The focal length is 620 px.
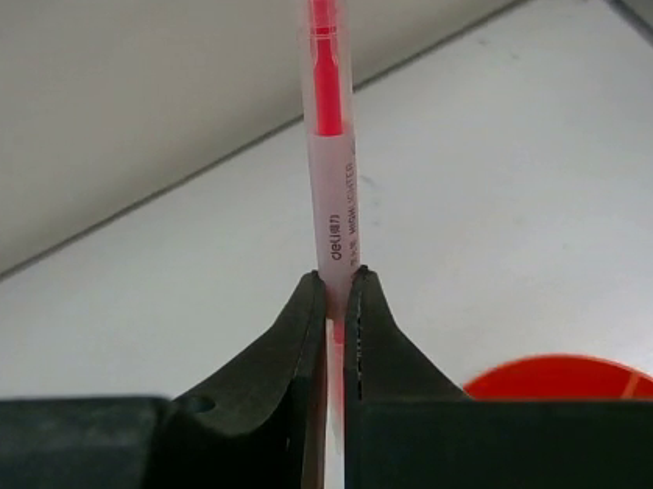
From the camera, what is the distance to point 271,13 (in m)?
0.56

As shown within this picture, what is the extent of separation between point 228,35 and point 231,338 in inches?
10.83

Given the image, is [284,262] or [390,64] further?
[390,64]

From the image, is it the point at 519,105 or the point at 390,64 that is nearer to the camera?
the point at 519,105

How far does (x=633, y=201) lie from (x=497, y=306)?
119 mm

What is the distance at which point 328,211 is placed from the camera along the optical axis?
0.13 metres

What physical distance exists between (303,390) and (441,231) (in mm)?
405

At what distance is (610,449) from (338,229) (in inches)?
3.97

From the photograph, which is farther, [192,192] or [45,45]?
[192,192]

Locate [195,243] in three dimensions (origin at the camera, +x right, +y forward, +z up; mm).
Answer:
(-125, 602, 1)

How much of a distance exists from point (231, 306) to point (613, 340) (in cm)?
30.5

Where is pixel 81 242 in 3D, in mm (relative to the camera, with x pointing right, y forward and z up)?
(-268, 694, 3)

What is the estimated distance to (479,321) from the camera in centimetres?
41.9

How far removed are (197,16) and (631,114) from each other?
0.38 metres

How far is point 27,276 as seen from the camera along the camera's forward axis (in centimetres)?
70.7

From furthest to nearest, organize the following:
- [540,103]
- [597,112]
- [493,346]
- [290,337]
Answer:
[540,103] > [597,112] > [493,346] > [290,337]

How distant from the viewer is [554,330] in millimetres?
391

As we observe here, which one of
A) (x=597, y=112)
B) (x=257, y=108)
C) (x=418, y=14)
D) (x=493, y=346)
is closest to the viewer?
(x=493, y=346)

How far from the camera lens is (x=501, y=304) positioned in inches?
16.48

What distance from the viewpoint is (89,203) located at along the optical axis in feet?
2.25

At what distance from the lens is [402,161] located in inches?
21.02

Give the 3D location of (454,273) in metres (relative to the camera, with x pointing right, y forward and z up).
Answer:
(0.094, 0.449, -0.021)

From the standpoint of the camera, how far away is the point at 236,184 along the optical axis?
623 mm
